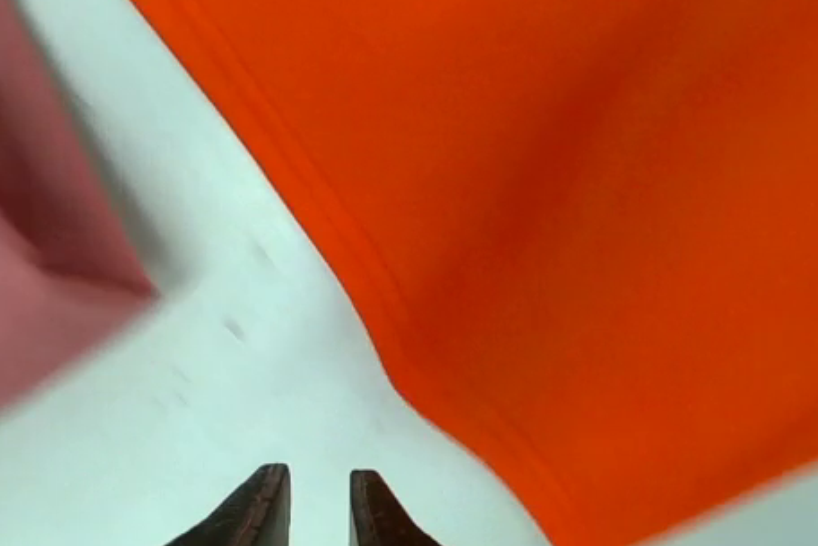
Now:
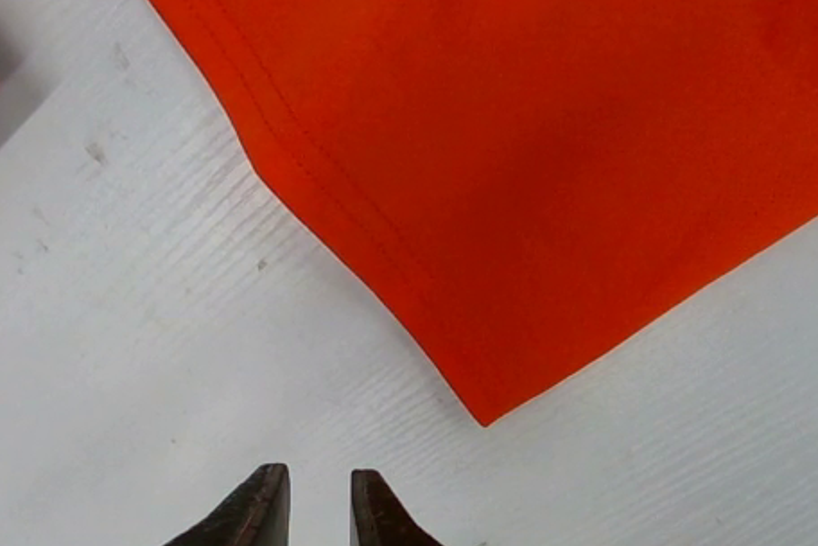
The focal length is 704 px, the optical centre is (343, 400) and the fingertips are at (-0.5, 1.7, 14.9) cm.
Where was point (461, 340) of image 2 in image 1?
[561, 502]
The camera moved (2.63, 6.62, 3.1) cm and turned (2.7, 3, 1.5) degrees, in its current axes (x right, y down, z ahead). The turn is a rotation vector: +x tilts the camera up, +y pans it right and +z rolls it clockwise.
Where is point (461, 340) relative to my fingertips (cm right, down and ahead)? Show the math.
Match in image 1: (561, 502)
Lens distortion: small
With the camera's turn undone = (561, 502) rotated by (-2.7, -3, -1.5) degrees = (526, 529)
Parallax in y = 529 - 340 = 189 px
Pixels from centre = 529 - 400 = 129 px
Depth = (focal length · move down - pixels from centre · move ahead) / parallax = (704 · 6.62 - 129 · 3.1) / 189 = (4660.48 - 399.9) / 189 = 4260.58 / 189 = 22.5 cm
Right of the camera = (x - centre x) · depth / focal length = (461 - 343) · 22.5 / 704 = 3.8 cm
Down from the camera = (y - centre y) · depth / focal length = (340 - 400) · 22.5 / 704 = -1.9 cm
From the fingertips = (right, down, depth) - fingertips = (3.8, -1.9, 22.5) - (-0.5, 1.7, 14.9) = (4.3, -3.6, 7.6) cm
Between the fingers? no
